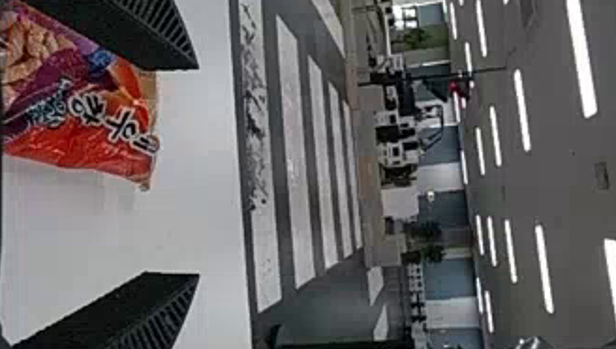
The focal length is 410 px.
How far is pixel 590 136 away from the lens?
3.693 metres

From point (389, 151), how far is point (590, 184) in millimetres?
5533

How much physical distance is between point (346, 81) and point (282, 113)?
11.306 ft

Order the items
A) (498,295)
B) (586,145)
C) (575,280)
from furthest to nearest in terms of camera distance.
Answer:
(498,295)
(575,280)
(586,145)

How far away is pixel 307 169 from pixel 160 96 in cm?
331.2

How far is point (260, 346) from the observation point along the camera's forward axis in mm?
2367

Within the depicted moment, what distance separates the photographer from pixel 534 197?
5.883m

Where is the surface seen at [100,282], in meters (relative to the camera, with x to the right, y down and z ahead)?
(-0.188, 0.099, 0.389)

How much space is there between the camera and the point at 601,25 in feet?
10.657

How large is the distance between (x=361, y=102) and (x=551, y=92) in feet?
9.780

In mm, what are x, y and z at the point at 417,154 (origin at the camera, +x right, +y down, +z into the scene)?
(2737, -489, 9927)

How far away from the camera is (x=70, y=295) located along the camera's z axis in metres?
0.358

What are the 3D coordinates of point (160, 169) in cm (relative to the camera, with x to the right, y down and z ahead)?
(-17.1, -0.6, 49.3)

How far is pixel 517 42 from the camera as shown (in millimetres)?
5813

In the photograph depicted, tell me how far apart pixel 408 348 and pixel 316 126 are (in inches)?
98.51

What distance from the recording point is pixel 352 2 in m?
7.041

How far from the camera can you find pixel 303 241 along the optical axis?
3.469 meters

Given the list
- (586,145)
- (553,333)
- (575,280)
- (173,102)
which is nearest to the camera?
(173,102)

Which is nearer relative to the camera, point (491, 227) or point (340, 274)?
point (340, 274)

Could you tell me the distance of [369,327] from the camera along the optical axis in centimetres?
624.2

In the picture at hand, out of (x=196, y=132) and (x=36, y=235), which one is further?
(x=196, y=132)

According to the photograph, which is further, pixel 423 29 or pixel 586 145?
pixel 423 29

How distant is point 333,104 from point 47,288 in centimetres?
509.0
